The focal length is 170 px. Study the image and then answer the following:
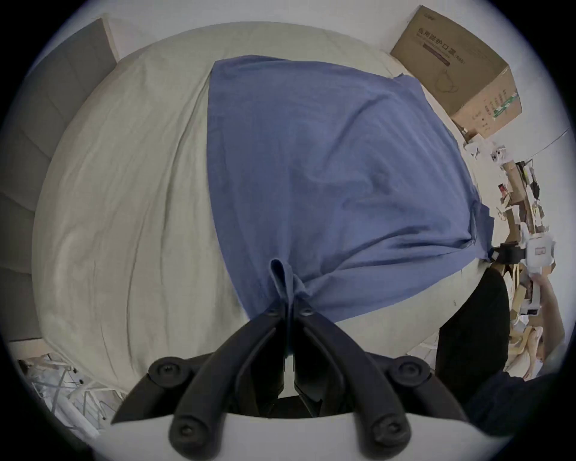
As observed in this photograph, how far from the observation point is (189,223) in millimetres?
152

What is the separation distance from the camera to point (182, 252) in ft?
0.476

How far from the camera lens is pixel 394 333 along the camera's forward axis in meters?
0.162

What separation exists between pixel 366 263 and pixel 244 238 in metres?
0.124

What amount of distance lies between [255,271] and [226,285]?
0.032 m

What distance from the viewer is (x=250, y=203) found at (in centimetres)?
16.0

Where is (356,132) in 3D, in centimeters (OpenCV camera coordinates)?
(9.5, -13.7, 20.0)

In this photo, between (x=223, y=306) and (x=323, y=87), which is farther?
(x=323, y=87)

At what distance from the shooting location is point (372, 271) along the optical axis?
6.34 inches

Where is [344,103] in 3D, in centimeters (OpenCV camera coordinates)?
(8.9, -20.2, 21.2)

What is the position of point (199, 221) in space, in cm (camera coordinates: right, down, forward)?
(-8.7, -1.0, 15.4)

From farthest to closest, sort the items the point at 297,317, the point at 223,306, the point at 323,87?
the point at 323,87 → the point at 223,306 → the point at 297,317

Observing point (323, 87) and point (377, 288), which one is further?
point (323, 87)

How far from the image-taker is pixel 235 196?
0.159m

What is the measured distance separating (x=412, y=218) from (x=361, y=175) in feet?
0.280

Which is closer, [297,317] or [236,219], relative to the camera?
[297,317]

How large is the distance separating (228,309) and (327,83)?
362 mm

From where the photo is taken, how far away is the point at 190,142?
17.0 cm

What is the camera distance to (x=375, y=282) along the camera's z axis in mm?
160

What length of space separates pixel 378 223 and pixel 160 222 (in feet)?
0.768

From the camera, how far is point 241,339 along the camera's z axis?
0.068 metres

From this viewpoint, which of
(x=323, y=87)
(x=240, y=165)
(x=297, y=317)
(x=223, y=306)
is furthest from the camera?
(x=323, y=87)

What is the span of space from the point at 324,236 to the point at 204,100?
261 mm
